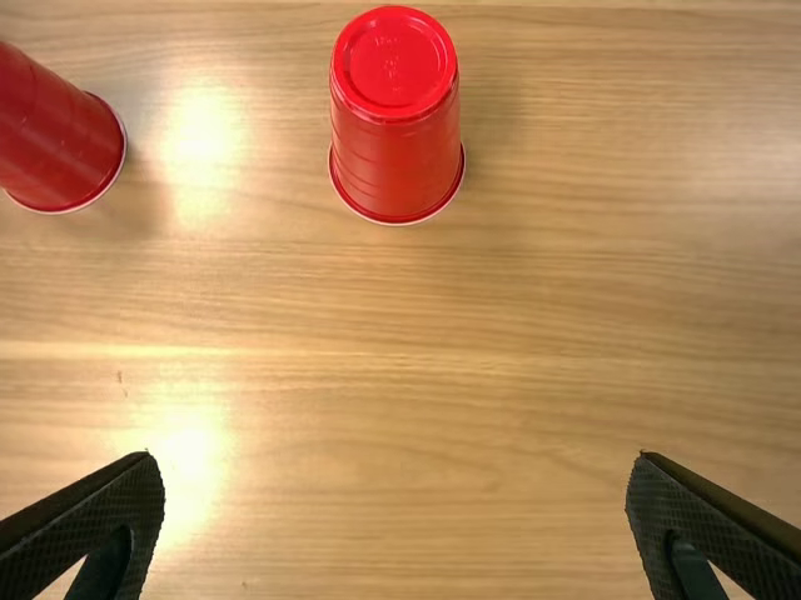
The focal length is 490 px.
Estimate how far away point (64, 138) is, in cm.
30.8
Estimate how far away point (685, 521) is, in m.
0.076
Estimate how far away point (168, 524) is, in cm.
31.9
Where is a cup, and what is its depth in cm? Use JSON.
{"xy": [396, 156], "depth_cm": 26.4}
